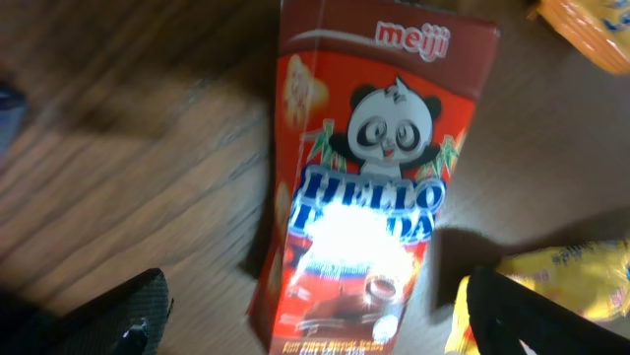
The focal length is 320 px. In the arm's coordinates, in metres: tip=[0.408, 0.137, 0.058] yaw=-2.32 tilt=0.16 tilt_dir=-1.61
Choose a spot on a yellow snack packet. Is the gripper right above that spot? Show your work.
Yellow snack packet: pixel (576, 274)
Spot straight below the gripper: (303, 250)
Gap right in the picture ~ 0.153 m
Gap up in the picture ~ -0.042 m
Picture right, in the arm's axes = (cos(yaw), sin(yaw)) = (cos(-2.32), sin(-2.32)) = (-0.681, -0.732)
Picture up, in the arm's axes = (-sin(yaw), cos(yaw)) = (0.732, -0.681)
Move = gap right * picture right + gap up * picture up = 0.153 * (-0.681, -0.732) + (-0.042) * (0.732, -0.681) = (-0.135, -0.083) m
New position = tip + move = (0.408, 0.137) + (-0.135, -0.083) = (0.273, 0.054) m
Distance to move = sqrt((-0.135)**2 + (-0.083)**2) = 0.158 m
Lined up (within 0.02 m)? 0.158 >= 0.02, so no
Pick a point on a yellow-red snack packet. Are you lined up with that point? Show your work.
Yellow-red snack packet: pixel (592, 21)
Spot straight below the gripper: (303, 250)
Gap right in the picture ~ 0.118 m
Gap up in the picture ~ 0.083 m
Picture right, in the arm's axes = (cos(yaw), sin(yaw)) = (cos(-2.32), sin(-2.32)) = (-0.681, -0.732)
Picture up, in the arm's axes = (-sin(yaw), cos(yaw)) = (0.732, -0.681)
Move = gap right * picture right + gap up * picture up = 0.118 * (-0.681, -0.732) + 0.083 * (0.732, -0.681) = (-0.020, -0.143) m
New position = tip + move = (0.408, 0.137) + (-0.020, -0.143) = (0.388, -0.006) m
Distance to move = sqrt((-0.020)**2 + (-0.143)**2) = 0.144 m
Lined up (within 0.02 m)? 0.144 >= 0.02, so no
